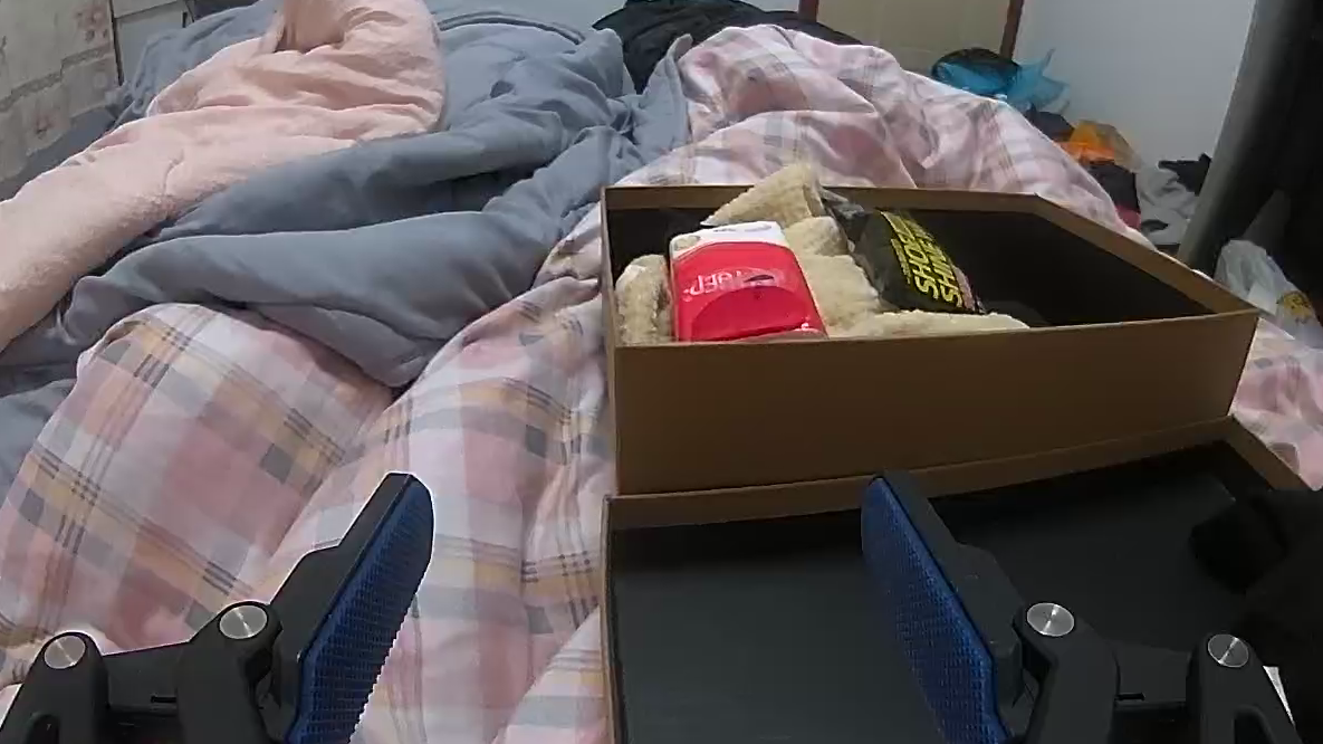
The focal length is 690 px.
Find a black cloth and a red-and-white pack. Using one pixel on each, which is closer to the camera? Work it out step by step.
Black cloth: pixel (650, 26), depth ≈ 105.0 cm
Red-and-white pack: pixel (737, 278), depth ≈ 25.5 cm
Comparison: 25.5 < 105.0
Answer: red-and-white pack
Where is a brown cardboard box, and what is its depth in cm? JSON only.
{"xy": [1146, 349], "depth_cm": 22.7}
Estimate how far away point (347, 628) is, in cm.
7.5
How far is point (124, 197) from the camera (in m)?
0.303
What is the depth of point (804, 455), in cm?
22.8
